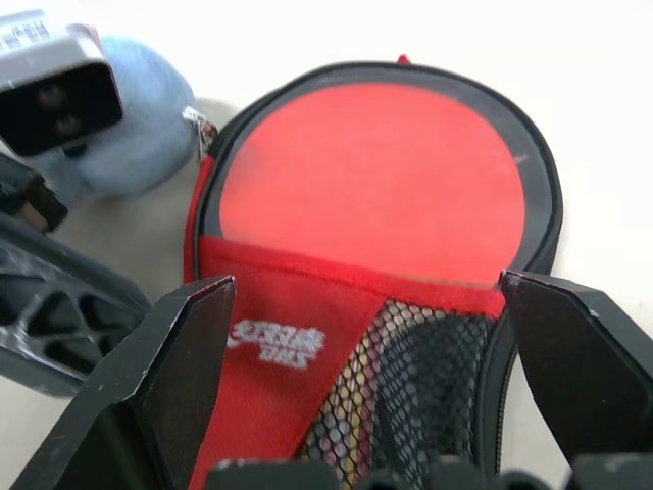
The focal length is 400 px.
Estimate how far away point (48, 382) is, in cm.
8.5
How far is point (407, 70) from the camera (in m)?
0.21
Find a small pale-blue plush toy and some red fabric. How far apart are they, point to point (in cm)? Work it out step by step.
Small pale-blue plush toy: at (141, 150), depth ≈ 16.9 cm
Red fabric: at (266, 419), depth ≈ 12.2 cm
Gap in the image plane ≈ 11.0 cm
Depth gap = 16.9 − 12.2 = 4.7 cm
Total distance = √(gap in the image plane² + depth gap²) = √(11.0² + 4.7²) = 12.0 cm
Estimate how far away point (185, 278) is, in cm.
15.9
